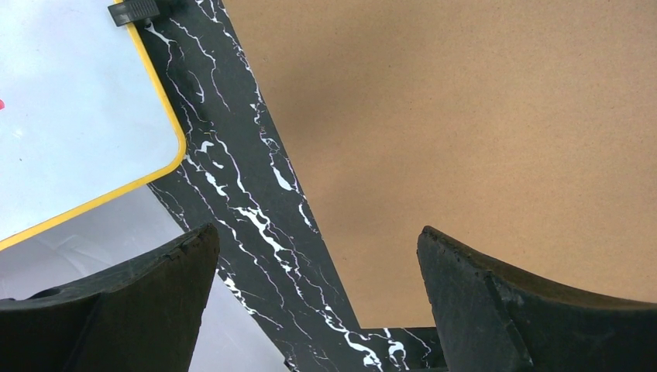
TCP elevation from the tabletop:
5.3 inches
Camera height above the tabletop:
9.9 inches
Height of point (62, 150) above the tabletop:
3.4 inches
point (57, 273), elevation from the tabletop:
3.7 inches
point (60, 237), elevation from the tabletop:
2.8 inches
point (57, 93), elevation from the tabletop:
2.9 inches
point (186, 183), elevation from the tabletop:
0.0 inches
